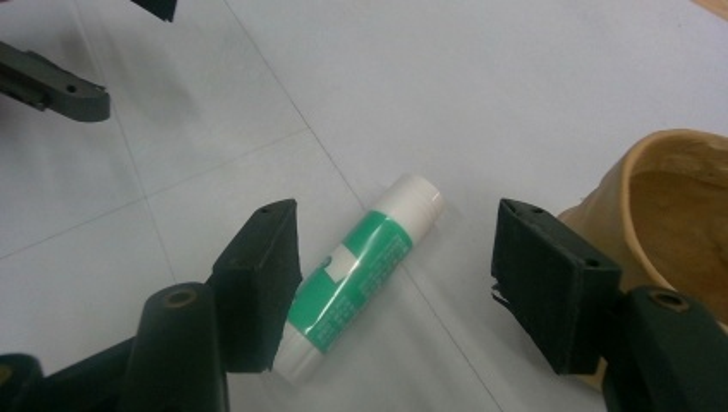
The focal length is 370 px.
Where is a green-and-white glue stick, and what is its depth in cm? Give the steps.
Pixel: (359, 272)
Edge pixels: (273, 368), (428, 180)
Size in the image = sqrt((428 - 273)**2 + (368 - 180)**2) = 244 px
True size ~ 9.6 cm
Depth = focal length * true size / size in the image = 370 * 9.6 / 244 = 14.6 cm
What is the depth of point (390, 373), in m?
0.147
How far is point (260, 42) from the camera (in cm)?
24.3
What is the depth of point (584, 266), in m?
0.067
